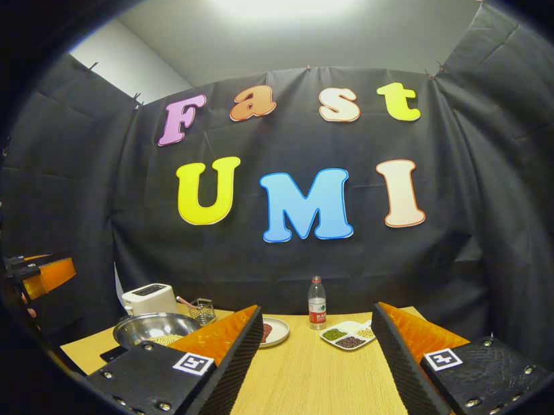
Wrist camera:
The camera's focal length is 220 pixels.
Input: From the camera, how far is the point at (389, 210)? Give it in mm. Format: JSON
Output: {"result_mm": 729}
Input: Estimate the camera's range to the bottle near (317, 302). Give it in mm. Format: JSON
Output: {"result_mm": 634}
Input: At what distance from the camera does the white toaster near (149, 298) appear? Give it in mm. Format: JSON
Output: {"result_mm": 594}
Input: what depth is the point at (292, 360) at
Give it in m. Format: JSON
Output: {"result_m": 0.454}
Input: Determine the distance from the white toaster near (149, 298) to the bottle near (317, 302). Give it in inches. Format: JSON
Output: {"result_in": 23.2}
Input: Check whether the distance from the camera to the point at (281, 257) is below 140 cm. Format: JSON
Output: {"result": true}
